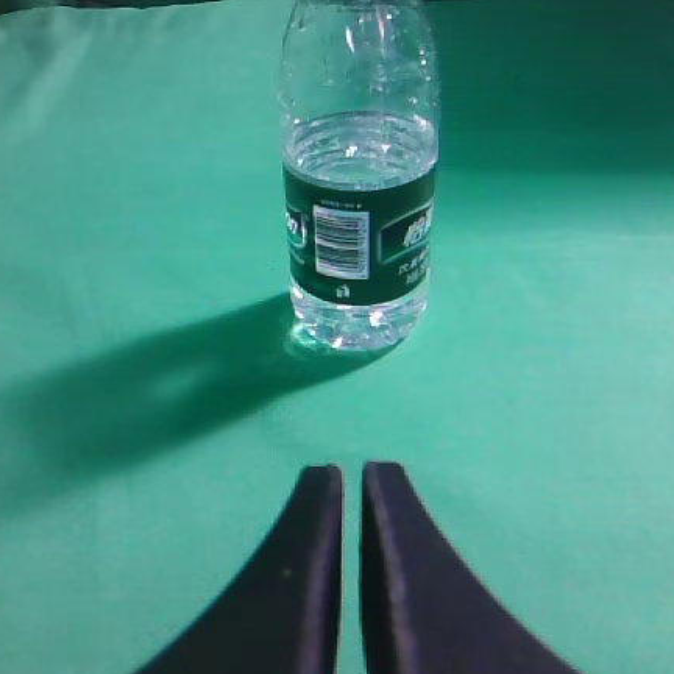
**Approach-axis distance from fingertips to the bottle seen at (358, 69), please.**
About 17.0 centimeters.

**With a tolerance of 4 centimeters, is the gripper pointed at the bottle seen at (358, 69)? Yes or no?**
No.

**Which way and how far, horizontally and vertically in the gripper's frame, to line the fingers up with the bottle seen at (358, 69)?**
Right 0.2 centimeters / up 5.9 centimeters.

